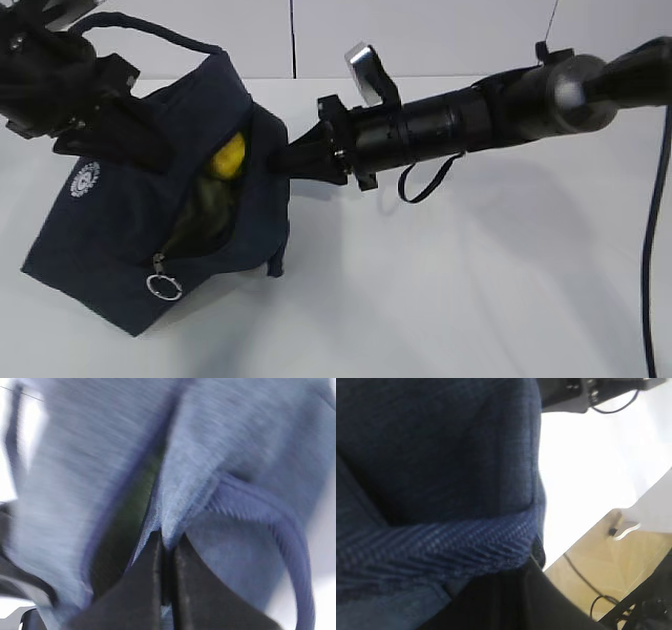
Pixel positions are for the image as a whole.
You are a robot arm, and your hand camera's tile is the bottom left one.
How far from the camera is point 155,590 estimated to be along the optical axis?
73 millimetres

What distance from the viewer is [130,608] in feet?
0.209

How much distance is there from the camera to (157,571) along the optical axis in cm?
8.3

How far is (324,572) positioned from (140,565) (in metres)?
0.151

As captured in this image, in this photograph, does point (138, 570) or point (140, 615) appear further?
point (138, 570)

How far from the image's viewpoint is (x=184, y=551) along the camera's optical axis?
0.315 ft

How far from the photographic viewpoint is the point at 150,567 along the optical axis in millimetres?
85

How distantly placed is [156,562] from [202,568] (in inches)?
0.61

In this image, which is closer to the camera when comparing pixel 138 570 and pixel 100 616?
pixel 100 616

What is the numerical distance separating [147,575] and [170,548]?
2.5 cm

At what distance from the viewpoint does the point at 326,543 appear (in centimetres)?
18.0

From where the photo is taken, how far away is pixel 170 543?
0.335 ft

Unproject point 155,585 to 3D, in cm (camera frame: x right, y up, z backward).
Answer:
(-0.4, -2.7, -7.6)

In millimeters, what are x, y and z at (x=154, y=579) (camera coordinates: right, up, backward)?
(-4, -26, -79)

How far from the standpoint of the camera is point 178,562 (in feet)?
0.293

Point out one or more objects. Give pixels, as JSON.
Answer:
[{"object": "bag", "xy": [236, 457]}]
